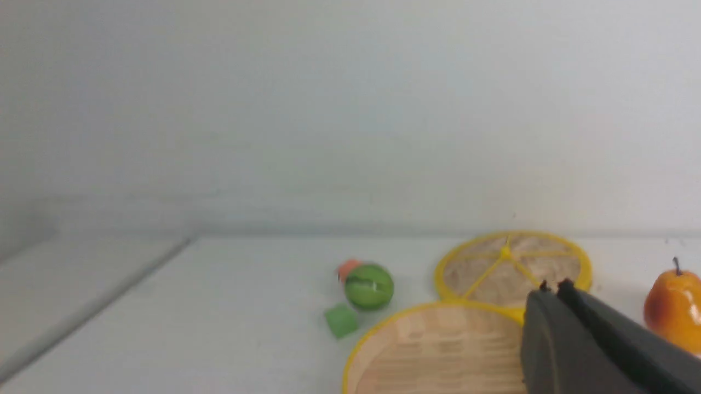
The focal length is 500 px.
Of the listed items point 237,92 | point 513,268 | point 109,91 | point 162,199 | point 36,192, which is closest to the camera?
point 513,268

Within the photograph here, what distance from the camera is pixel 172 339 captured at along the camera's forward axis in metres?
0.821

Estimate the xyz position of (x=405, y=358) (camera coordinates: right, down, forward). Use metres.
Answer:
(0.054, 0.182, 0.598)

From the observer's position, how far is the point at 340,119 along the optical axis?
867 mm

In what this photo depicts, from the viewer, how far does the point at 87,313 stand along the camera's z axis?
0.997m

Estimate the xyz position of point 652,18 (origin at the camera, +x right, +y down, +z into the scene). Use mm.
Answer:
(363, -235, 621)

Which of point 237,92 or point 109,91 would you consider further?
point 109,91

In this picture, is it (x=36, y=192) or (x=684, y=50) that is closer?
(x=684, y=50)

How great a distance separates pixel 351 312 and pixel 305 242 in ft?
1.084

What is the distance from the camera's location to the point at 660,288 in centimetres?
52.6

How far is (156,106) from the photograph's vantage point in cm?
99.9

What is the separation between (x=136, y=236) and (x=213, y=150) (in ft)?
1.333

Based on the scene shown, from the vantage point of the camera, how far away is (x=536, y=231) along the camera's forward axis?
834 millimetres

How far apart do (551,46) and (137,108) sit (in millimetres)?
791

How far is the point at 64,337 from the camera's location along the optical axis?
0.951m

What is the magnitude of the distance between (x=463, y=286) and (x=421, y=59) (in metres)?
0.346

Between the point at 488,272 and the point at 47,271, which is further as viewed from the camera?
the point at 47,271

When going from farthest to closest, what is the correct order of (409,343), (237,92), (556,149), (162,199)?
1. (162,199)
2. (237,92)
3. (556,149)
4. (409,343)

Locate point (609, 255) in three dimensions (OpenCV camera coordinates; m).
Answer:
(0.354, 0.070, 0.710)

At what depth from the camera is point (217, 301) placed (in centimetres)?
89.2

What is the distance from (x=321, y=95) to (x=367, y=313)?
377 mm

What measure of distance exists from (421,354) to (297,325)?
0.777ft

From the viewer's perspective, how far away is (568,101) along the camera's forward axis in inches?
27.89
